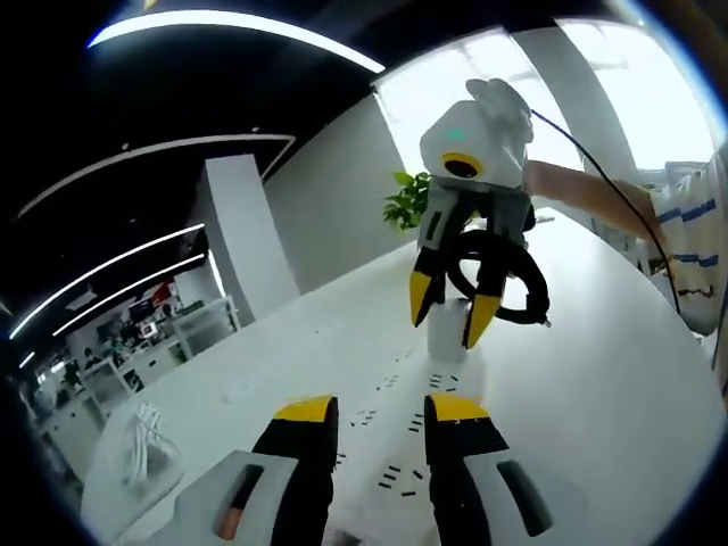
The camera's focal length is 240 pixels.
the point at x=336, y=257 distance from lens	3.25 m
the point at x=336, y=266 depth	3.31 m
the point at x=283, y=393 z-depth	0.29 m
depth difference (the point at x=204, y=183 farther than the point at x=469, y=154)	2.14 m
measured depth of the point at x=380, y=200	2.57 m
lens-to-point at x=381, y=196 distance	2.54 m
